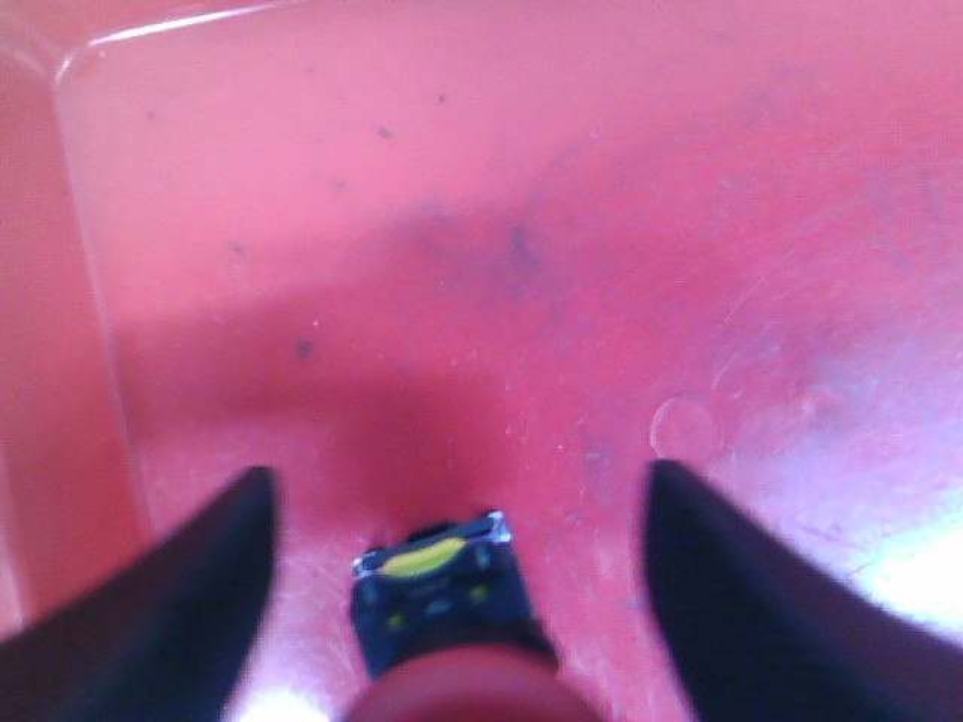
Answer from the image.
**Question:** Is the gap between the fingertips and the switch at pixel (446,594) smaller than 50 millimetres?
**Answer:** Yes

